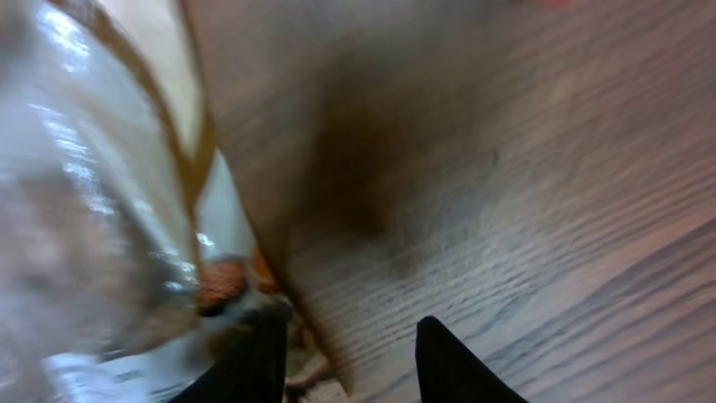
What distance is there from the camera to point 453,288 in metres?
0.116

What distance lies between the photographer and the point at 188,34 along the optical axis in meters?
0.095

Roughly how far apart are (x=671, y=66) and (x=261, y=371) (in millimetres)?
127

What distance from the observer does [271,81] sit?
0.099m

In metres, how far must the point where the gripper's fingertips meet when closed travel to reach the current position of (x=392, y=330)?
0.031

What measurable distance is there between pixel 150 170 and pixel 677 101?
146 millimetres

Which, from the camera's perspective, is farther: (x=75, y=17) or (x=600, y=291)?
(x=600, y=291)

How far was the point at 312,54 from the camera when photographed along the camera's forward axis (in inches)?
3.81

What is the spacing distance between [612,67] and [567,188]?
0.112 feet

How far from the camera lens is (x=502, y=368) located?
125 millimetres

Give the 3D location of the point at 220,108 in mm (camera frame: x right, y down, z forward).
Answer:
(-37, -26, 101)

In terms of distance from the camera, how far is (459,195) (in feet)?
0.352

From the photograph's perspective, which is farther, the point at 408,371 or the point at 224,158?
the point at 408,371

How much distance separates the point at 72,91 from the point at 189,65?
0.030 metres

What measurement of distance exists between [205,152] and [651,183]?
12.9 centimetres

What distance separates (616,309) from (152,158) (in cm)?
15.0

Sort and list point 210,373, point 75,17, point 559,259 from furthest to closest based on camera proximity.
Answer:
point 559,259 > point 75,17 > point 210,373

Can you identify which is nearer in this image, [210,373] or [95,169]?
[210,373]

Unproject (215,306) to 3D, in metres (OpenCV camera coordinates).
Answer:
(-0.043, 0.033, 0.111)

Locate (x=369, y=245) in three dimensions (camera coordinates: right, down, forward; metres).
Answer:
(0.005, 0.014, 0.113)

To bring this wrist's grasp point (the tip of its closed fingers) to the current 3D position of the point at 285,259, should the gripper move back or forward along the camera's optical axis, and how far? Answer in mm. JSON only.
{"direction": "forward", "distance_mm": 19}

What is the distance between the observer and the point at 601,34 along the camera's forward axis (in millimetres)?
94

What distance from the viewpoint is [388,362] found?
0.125 meters

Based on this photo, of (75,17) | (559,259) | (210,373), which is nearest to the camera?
(210,373)

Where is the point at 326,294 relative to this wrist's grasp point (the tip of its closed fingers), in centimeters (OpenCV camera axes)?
(-0.9, -0.4, 2.3)

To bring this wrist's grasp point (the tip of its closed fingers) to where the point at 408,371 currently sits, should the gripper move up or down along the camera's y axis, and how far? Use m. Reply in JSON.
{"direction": "down", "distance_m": 0.025}

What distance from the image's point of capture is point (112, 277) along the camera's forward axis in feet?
0.355
